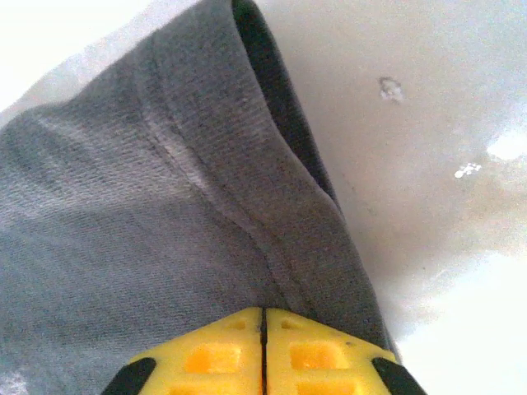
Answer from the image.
The straight-line distance between the gripper tips and the cloth at (165, 214) is 4 cm.
